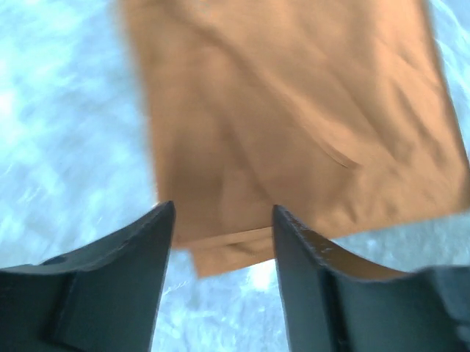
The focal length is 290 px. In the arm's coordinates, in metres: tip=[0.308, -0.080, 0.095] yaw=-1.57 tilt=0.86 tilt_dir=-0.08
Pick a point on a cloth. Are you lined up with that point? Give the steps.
Cloth: at (309, 106)
Spot straight below the gripper: (217, 197)
Gap right in the picture ≈ 0.074 m
Gap up in the picture ≈ 0.075 m
Picture right, in the arm's axes = (cos(yaw), sin(yaw)) = (cos(-1.57), sin(-1.57)) = (0.001, -1.000)
Picture up, in the arm's axes = (-sin(yaw), cos(yaw)) = (1.000, 0.001)
Move = gap right × picture right + gap up × picture up = 0.074 × (0.001, -1.000) + 0.075 × (1.000, 0.001) = (0.075, -0.074) m
Goal = tip + move = (0.308, -0.080) + (0.075, -0.074) = (0.383, -0.154) m
Distance to move = √(0.075² + (-0.074)²) = 0.105 m
Lined up (within 0.02 m)? 0.105 ≥ 0.02, so no
